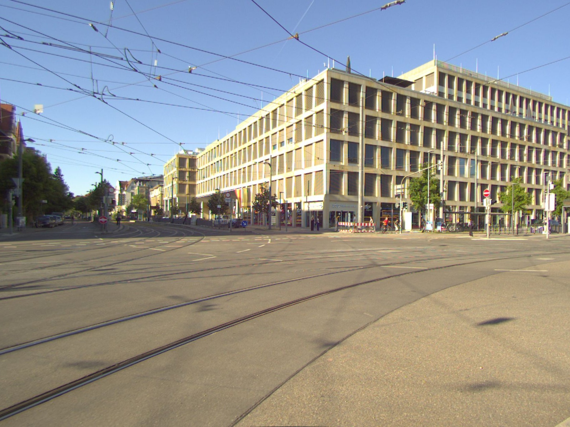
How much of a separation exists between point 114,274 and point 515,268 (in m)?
10.8

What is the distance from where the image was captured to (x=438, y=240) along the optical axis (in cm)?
2140

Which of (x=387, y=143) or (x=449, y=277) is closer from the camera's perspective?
(x=449, y=277)

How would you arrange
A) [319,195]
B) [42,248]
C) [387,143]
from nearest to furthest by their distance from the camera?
[42,248] < [319,195] < [387,143]

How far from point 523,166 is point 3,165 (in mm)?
83757

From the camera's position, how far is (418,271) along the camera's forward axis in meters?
9.27

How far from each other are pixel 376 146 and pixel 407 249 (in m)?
34.7

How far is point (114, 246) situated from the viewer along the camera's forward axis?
48.7 feet

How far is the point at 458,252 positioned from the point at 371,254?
4.25 meters

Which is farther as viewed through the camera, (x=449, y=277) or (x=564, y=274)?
(x=564, y=274)

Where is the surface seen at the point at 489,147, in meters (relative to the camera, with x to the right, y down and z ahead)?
(34.65, -10.87, 58.74)

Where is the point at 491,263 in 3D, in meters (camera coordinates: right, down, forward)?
(6.56, 1.52, 10.96)

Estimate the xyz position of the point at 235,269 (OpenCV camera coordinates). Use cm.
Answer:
(-130, 141, 924)

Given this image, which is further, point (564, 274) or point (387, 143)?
point (387, 143)

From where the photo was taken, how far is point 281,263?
34.4 ft

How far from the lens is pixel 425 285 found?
7367 millimetres

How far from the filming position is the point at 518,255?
13338 millimetres

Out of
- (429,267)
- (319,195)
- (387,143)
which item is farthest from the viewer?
(387,143)

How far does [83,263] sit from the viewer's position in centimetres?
994

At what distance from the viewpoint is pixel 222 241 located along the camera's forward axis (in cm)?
1816

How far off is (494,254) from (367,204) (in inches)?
1325

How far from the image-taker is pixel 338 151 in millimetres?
44787

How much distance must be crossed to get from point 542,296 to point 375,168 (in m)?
42.0
